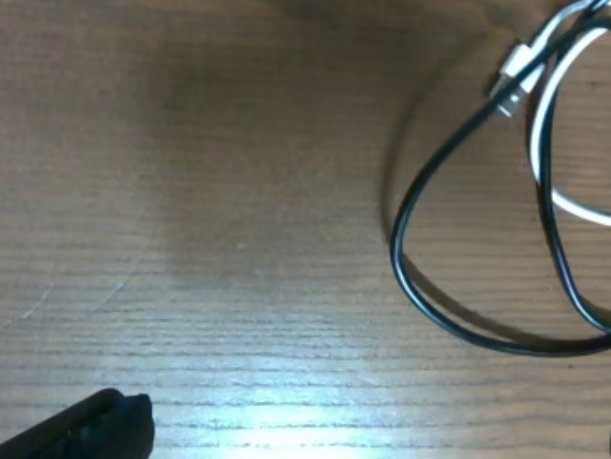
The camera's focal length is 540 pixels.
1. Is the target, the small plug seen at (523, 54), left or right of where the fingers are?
right
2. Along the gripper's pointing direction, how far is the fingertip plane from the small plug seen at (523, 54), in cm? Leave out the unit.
15.3
